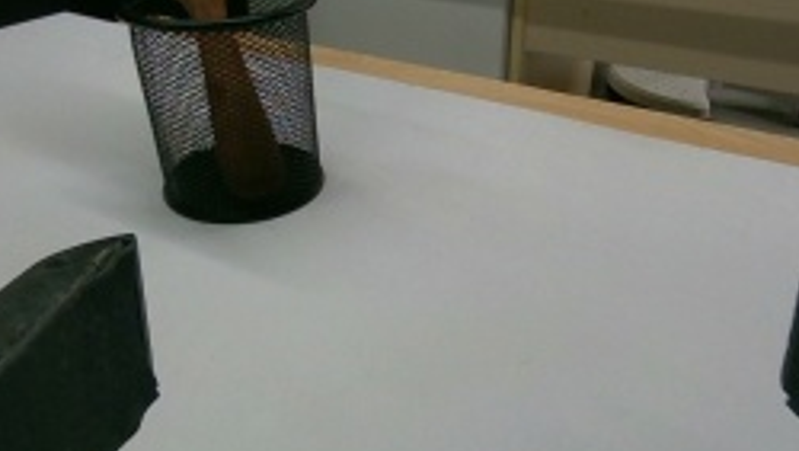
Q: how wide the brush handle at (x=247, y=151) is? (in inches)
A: 0.9 in
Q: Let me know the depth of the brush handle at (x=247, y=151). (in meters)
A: 0.321 m
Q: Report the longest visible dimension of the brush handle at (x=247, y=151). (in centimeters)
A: 8.0 cm
